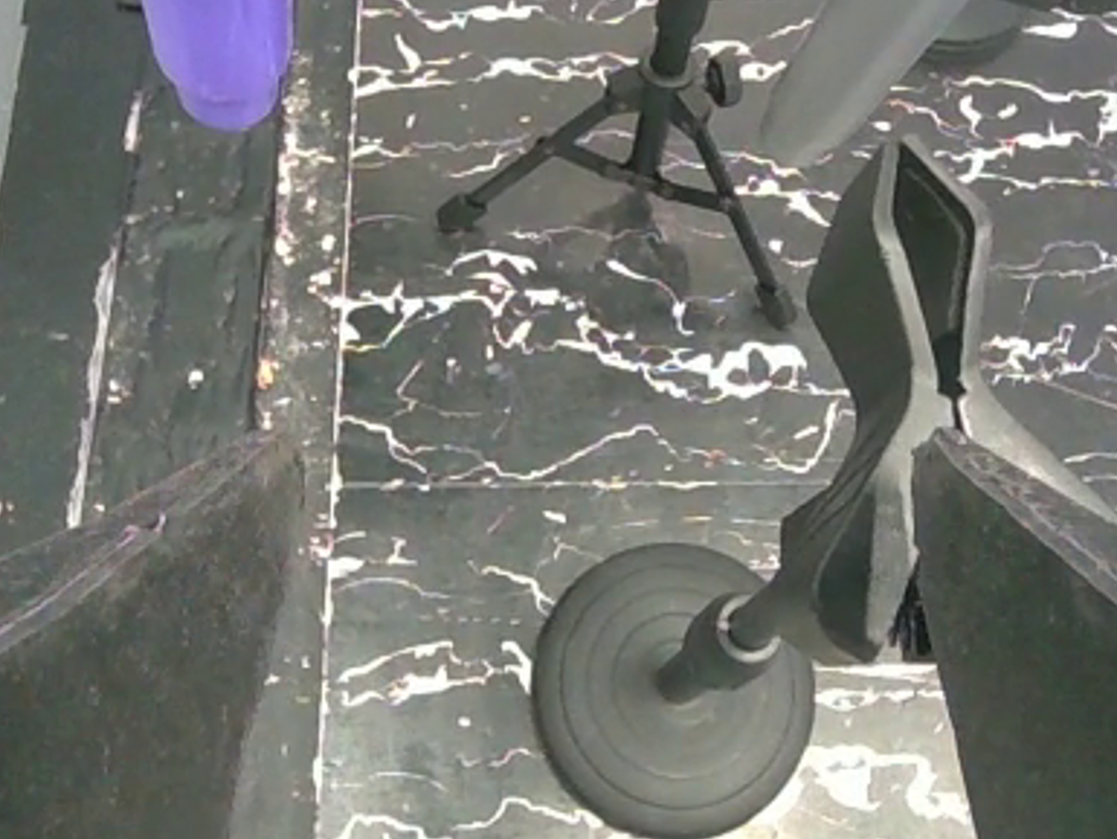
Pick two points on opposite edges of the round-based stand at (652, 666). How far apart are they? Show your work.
Real size ~ 11.0 cm
Edges: (593, 567), (744, 822)
Size in pixels = sqrt((744 - 593)**2 + (822 - 567)**2) = 296 px
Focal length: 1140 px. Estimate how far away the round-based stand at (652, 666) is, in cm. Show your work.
Depth = focal length * real size / size in pixels = 1140 * 11.0 / 296 = 42.4 cm
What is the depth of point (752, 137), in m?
0.554
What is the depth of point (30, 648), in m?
0.081
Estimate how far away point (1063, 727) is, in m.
0.099
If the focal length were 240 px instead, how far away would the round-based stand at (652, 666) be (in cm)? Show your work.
Depth = focal length * real size / size in pixels = 240 * 11.0 / 296 = 8.9 cm
